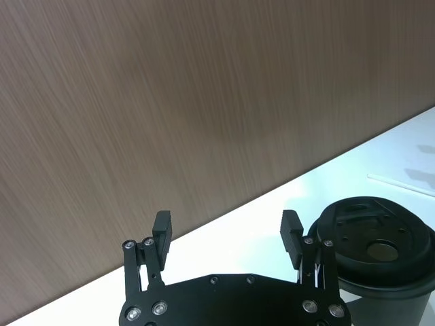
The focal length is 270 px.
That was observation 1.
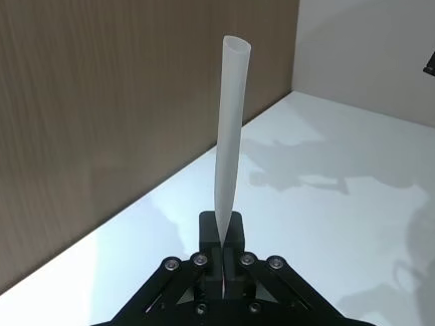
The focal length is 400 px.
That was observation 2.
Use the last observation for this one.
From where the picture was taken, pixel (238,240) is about 0.165 meters away.
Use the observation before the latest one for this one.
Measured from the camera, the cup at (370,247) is 0.181 meters away.
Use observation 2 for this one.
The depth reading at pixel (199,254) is 0.160 meters.
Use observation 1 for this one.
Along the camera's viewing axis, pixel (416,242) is 0.172 meters out.
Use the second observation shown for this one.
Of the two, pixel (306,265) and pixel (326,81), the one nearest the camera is pixel (306,265).
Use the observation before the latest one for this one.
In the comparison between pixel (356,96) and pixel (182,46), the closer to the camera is pixel (182,46).
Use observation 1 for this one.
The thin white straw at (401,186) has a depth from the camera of 0.388 meters.
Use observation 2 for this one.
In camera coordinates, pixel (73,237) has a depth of 0.482 meters.
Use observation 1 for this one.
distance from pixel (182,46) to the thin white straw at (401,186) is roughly 0.366 meters
